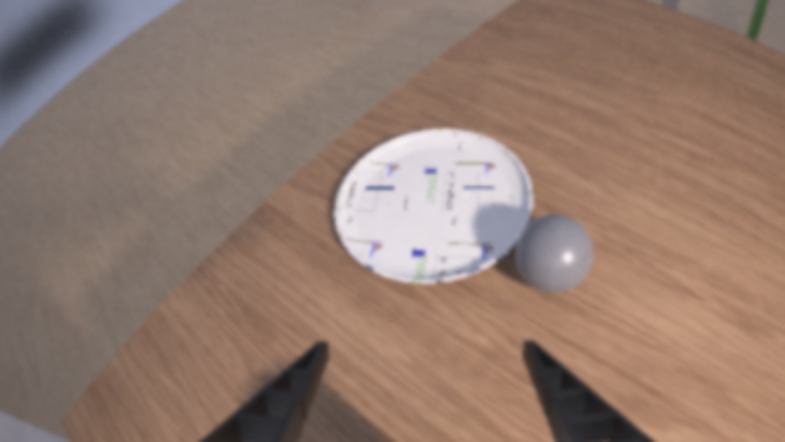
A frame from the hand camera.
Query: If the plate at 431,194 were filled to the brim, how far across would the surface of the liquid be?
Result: 19.7 centimeters
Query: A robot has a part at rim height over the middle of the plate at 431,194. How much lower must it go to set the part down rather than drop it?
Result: 1.2 centimeters
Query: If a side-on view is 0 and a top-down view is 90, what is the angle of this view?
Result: 50°
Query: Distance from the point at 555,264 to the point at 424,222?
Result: 15.2 centimeters
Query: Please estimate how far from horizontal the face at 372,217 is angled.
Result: 0°
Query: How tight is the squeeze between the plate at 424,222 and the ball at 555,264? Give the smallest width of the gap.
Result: 1.0 centimeters
